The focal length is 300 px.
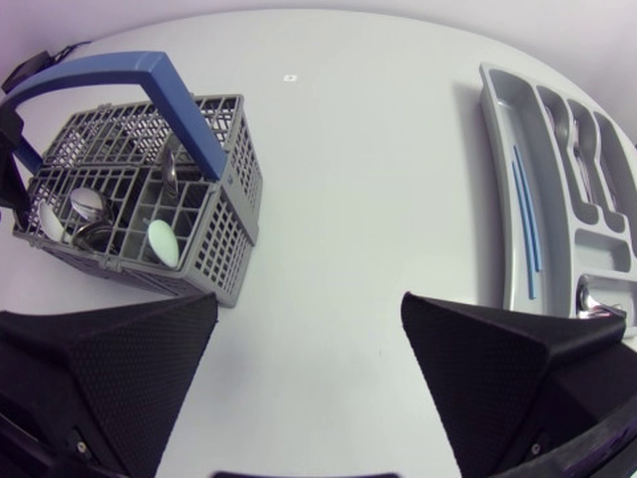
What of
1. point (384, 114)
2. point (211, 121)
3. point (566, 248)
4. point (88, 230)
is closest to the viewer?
point (88, 230)

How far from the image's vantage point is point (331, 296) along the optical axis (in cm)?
27.1

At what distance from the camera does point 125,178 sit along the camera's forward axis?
0.611 feet

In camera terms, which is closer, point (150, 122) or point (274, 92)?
point (150, 122)

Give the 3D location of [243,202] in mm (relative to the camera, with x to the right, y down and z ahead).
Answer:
(-59, -28, 231)

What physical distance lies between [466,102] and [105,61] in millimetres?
433

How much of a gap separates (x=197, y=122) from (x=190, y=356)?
12.0cm

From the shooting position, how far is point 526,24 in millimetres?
407

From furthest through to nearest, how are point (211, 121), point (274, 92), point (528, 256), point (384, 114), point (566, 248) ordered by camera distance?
point (274, 92)
point (384, 114)
point (528, 256)
point (566, 248)
point (211, 121)

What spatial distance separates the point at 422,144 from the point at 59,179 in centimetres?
39.3

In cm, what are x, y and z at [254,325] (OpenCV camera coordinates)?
(-5.8, 7.9, 26.2)

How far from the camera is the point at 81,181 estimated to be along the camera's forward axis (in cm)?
19.2

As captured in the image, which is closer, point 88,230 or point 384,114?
point 88,230

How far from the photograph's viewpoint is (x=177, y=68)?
42.6 centimetres

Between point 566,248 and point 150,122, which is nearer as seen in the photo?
point 150,122

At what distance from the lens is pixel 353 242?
0.291 meters

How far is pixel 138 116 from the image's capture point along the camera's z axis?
0.723ft

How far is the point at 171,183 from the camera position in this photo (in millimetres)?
175

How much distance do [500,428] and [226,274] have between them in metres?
0.212

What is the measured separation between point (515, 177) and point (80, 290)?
0.553m

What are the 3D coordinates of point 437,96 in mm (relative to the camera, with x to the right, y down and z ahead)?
(171, -202, 374)

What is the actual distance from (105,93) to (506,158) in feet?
2.152

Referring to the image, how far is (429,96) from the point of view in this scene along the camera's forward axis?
373mm
